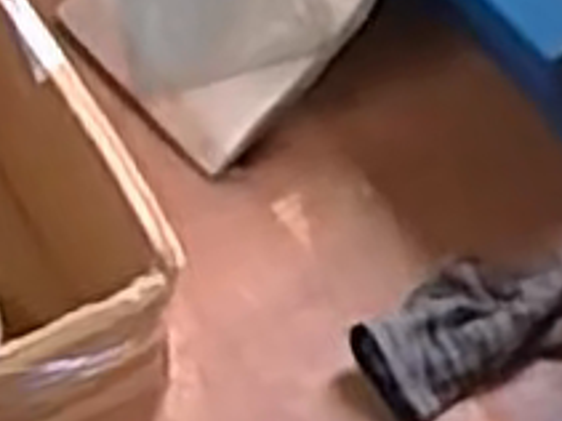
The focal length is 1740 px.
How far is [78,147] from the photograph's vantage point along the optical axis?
92.9 centimetres

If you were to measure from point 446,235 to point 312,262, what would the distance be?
92 mm

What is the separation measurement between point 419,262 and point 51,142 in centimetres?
29.4

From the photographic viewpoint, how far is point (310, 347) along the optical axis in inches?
41.95

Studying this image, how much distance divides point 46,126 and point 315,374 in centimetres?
23.4

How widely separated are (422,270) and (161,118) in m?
0.195

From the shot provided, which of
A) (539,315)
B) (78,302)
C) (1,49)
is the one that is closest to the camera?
(78,302)

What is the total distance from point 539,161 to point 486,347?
0.178m

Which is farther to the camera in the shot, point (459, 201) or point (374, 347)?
point (459, 201)

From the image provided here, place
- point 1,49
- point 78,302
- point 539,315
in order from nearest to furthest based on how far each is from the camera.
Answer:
point 78,302 → point 1,49 → point 539,315

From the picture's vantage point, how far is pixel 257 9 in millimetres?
1117

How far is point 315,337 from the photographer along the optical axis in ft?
3.528

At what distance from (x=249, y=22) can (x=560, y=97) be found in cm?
22.4

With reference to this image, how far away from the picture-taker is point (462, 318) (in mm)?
1050

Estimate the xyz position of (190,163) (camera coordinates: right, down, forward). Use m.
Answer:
(-0.058, -0.030, 1.125)

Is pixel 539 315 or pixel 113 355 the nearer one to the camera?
pixel 113 355

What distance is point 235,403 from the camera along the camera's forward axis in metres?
1.042

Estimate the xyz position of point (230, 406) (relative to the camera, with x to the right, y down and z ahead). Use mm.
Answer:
(-30, 116, 1042)

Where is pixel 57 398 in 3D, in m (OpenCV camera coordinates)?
(-0.114, 0.096, 0.892)

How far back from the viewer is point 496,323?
105.8 centimetres

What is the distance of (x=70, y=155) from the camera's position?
92.8 centimetres

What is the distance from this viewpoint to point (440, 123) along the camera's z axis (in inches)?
46.40

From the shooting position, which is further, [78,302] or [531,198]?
[531,198]
